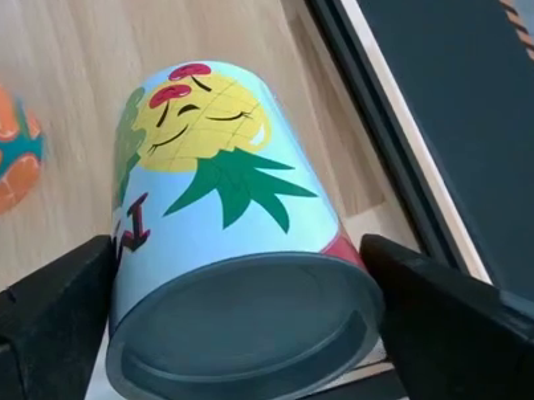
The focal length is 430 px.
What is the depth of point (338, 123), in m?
0.36
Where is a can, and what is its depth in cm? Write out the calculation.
Location: (247, 306)
Endpoints: (114, 234), (351, 244)
Size in the image = sqrt((351 - 114)^2 + (244 - 234)^2) = 237 px
True size ≈ 5.3 cm
Depth = focal length * true size / size in the image = 430 * 5.3 / 237 = 9.6 cm
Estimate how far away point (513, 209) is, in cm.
118.0
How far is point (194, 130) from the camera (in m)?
0.11
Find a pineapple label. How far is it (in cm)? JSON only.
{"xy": [220, 199], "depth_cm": 8.9}
